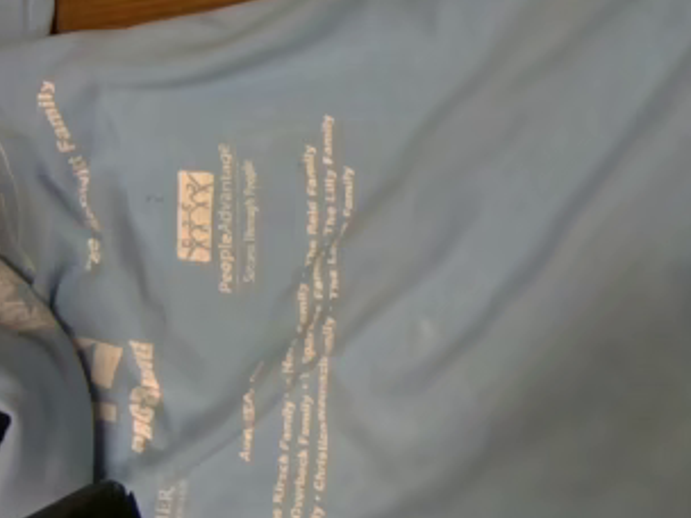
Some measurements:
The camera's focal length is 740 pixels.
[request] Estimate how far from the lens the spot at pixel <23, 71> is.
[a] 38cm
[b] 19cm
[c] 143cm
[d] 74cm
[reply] a
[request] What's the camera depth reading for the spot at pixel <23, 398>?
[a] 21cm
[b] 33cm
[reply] b
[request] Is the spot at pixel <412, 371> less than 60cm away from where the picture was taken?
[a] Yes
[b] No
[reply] a
